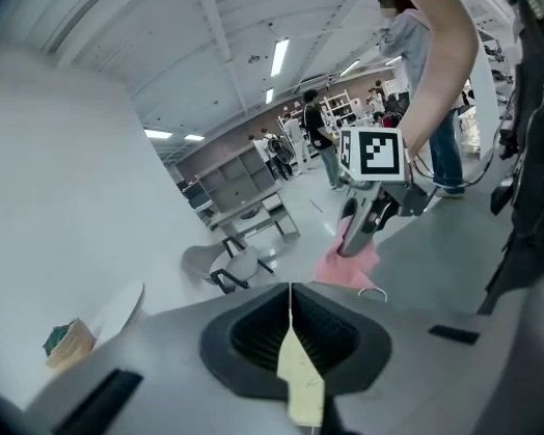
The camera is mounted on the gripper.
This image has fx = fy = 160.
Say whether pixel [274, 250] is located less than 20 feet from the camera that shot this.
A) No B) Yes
B
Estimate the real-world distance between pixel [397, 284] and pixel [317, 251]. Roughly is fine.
3 feet
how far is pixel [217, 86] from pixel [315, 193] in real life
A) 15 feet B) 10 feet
B
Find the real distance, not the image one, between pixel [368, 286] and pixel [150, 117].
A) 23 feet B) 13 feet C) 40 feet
B
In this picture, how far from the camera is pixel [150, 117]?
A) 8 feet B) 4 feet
A
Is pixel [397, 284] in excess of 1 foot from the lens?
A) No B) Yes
B
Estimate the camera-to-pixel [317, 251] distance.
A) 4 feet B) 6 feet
B
